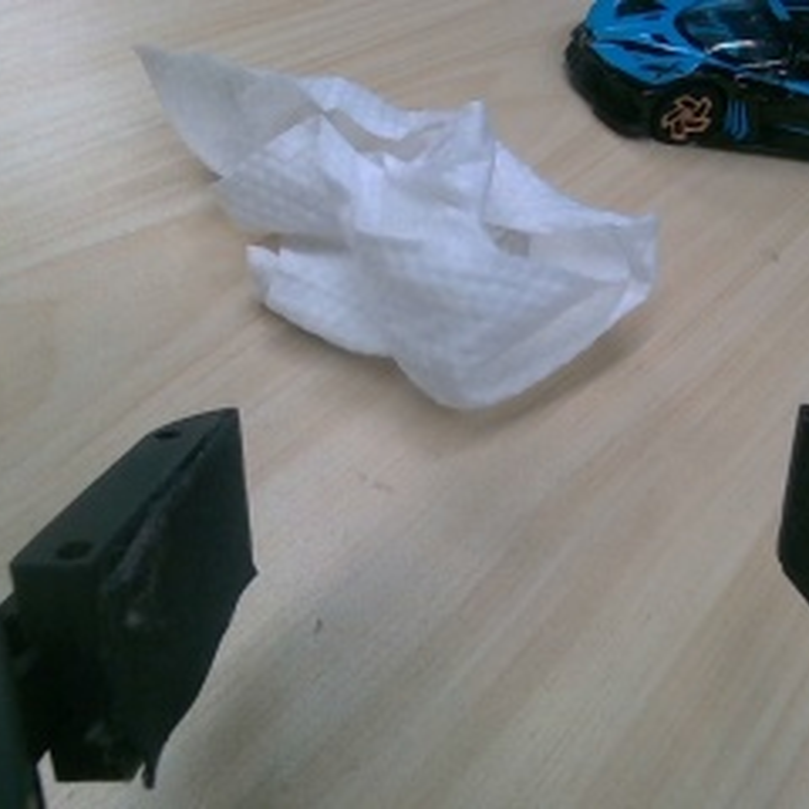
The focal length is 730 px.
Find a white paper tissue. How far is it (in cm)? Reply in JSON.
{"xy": [443, 264], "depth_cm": 14.5}
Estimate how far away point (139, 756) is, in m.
0.067
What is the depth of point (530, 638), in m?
0.142
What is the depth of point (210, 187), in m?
0.191
